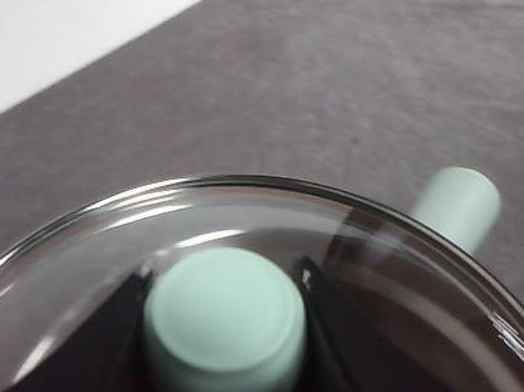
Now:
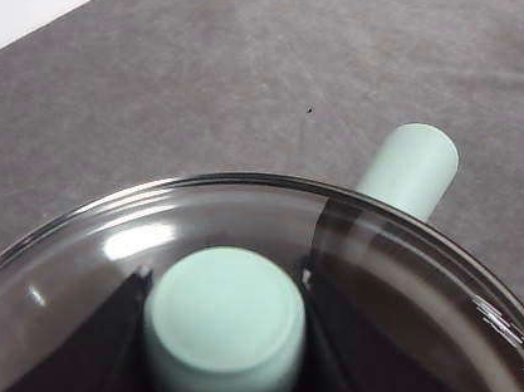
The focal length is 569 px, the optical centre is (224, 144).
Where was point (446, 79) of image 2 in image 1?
[492, 113]
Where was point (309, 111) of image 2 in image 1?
[354, 141]
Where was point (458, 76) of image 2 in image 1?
[503, 109]
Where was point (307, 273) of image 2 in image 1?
on the gripper
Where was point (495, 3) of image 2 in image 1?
out of view
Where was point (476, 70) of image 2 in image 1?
[523, 104]
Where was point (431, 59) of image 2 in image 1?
[477, 92]
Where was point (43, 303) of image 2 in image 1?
moved
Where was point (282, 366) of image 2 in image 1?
moved
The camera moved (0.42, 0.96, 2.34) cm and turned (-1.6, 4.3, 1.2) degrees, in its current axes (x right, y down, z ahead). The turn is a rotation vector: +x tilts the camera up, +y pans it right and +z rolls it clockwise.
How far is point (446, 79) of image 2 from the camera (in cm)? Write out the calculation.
Same point in image 1: (492, 113)
Lens distortion: small
With the camera's turn undone = (492, 113) rotated by (1.6, -4.3, -1.2) degrees = (441, 93)
Shift in y = 93 - 79 = 14 px
Pixels from centre = 93 - 144 = -51 px
Depth = (focal length · move down - pixels from centre · move ahead) / shift = (569 · 0.96 - (-51) · 2.34) / 14 = (546.24 - (-119.34)) / 14 = 665.58 / 14 = 47.5 cm
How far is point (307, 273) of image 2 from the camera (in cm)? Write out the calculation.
Same point in image 1: it moves with the camera, so can't triangulate
Depth ≈ 11.4 cm
